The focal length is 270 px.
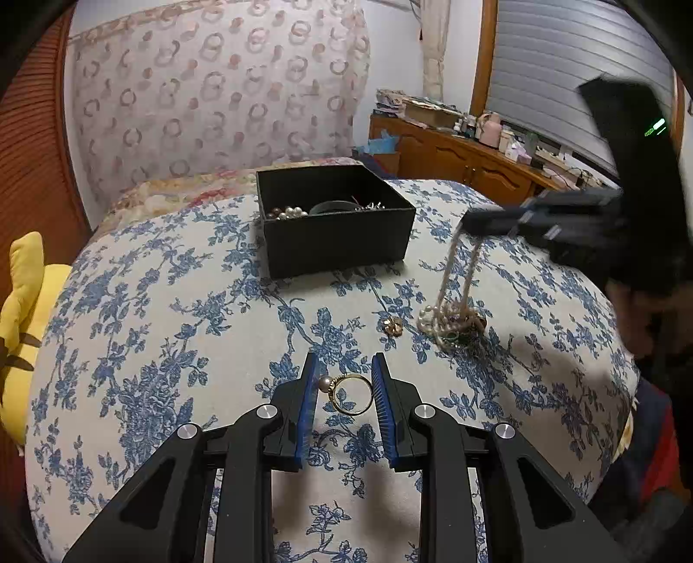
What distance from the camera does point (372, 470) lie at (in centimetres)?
12.0

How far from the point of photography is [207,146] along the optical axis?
1.550 m

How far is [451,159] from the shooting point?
1418 mm

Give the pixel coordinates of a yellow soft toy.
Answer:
[26,312]

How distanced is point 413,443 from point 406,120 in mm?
2091

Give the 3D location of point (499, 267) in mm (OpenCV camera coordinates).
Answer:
(174, -31, 268)

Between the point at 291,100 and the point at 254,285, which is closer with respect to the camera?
the point at 254,285

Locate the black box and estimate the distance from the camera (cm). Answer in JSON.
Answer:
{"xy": [338, 243], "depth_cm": 21.5}

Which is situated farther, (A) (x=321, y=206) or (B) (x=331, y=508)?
(A) (x=321, y=206)

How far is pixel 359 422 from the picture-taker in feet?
0.459

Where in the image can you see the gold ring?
(349, 394)

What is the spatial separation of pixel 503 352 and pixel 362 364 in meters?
0.115

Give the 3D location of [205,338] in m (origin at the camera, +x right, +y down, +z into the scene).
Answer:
(-0.101, 0.031, 0.171)

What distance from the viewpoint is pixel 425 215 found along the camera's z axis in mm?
339

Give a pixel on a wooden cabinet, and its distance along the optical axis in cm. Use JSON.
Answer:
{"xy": [459, 156], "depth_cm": 135.3}

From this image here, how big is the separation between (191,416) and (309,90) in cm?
219.1

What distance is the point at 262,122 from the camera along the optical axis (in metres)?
1.625

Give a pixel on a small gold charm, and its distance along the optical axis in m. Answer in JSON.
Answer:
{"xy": [394, 326], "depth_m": 0.192}

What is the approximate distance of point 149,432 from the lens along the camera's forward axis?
113 millimetres

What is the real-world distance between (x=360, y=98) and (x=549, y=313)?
225.5 cm

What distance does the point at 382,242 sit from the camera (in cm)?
23.1

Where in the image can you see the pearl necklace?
(452,315)

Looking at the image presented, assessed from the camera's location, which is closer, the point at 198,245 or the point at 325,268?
the point at 325,268
